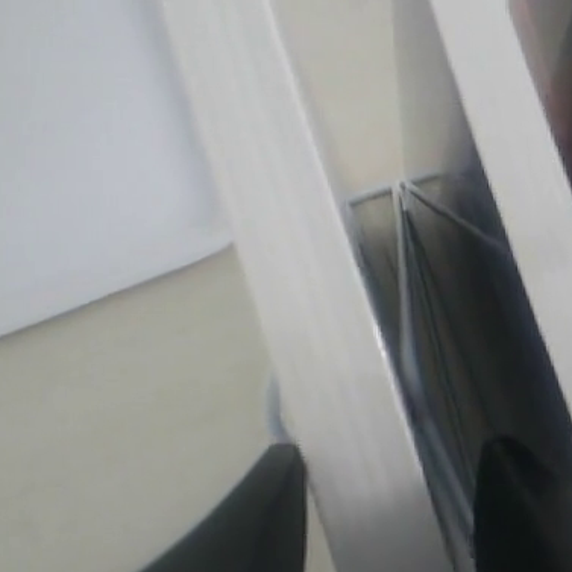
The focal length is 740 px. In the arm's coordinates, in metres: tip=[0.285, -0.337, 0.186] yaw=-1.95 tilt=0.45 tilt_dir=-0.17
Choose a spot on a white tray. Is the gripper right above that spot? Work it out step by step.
White tray: at (46, 150)
Going straight down, the gripper lands at: (402, 529)
Gap right in the image ≈ -0.187 m
Gap up in the image ≈ 0.135 m
Image right, in the arm's axes = (cos(yaw), sin(yaw)) = (cos(-1.95), sin(-1.95)) = (-0.370, -0.929)
Image up, in the arm's axes = (-sin(yaw), cos(yaw)) = (0.929, -0.370)
Move = gap right * image right + gap up * image up = -0.187 * (-0.370, -0.929) + 0.135 * (0.929, -0.370) = (0.195, 0.124) m
Goal = tip + move = (0.285, -0.337) + (0.195, 0.124) = (0.480, -0.213) m
Length of the move = sqrt(0.195^2 + 0.124^2) = 0.231 m
Lined up (within 0.02 m)? 0.231 >= 0.02, so no
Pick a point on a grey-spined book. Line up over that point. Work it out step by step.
Grey-spined book: at (334, 380)
Going straight down, the gripper lands at: (402, 529)
Gap right in the image ≈ -0.011 m
Gap up in the image ≈ 0.024 m
Image right, in the arm's axes = (cos(yaw), sin(yaw)) = (cos(-1.95), sin(-1.95)) = (-0.370, -0.929)
Image up, in the arm's axes = (-sin(yaw), cos(yaw)) = (0.929, -0.370)
Move = gap right * image right + gap up * image up = -0.011 * (-0.370, -0.929) + 0.024 * (0.929, -0.370) = (0.026, 0.001) m
Goal = tip + move = (0.285, -0.337) + (0.026, 0.001) = (0.311, -0.336) m
Length of the move = sqrt(0.026^2 + 0.001^2) = 0.026 m
Lined up before moving (within 0.02 m)? 0.026 >= 0.02, so no
